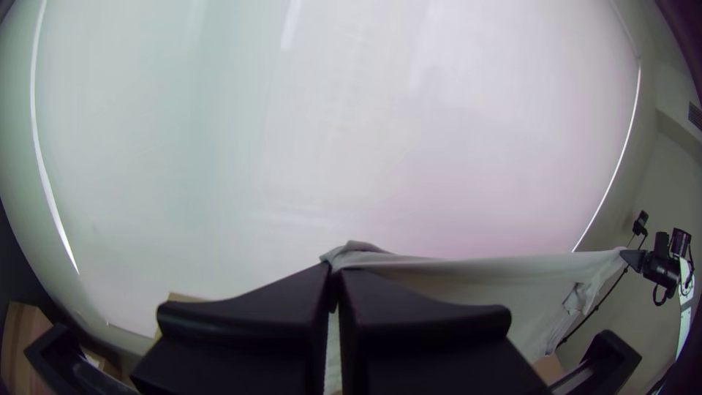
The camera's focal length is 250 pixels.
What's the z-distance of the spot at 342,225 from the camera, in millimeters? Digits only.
463
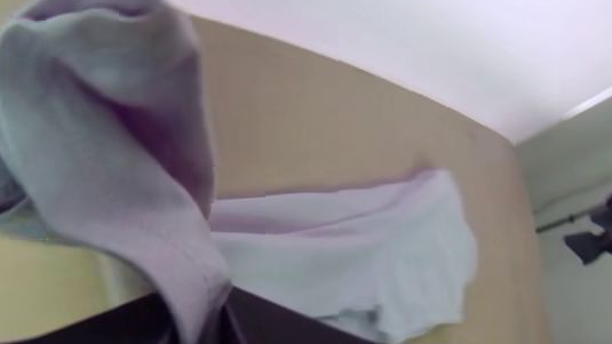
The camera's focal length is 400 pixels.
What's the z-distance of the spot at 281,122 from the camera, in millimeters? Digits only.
390
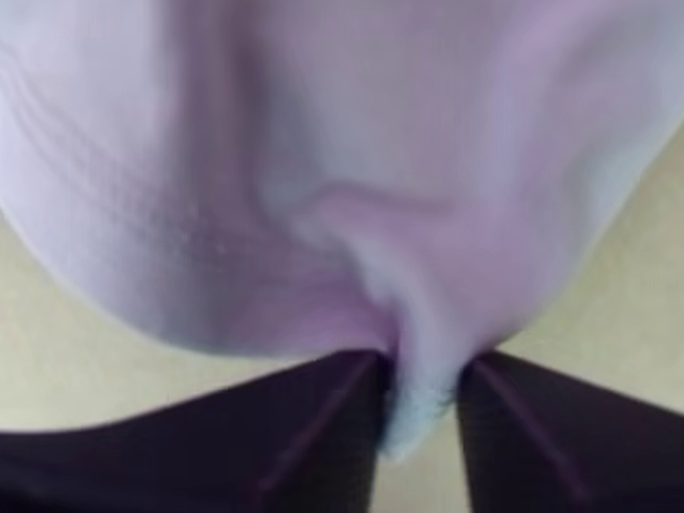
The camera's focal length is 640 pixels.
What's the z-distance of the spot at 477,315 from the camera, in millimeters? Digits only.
106
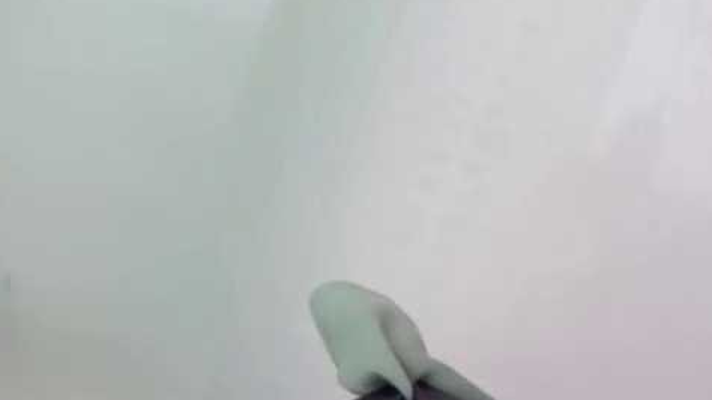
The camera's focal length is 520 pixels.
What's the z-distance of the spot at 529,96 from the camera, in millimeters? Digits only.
490
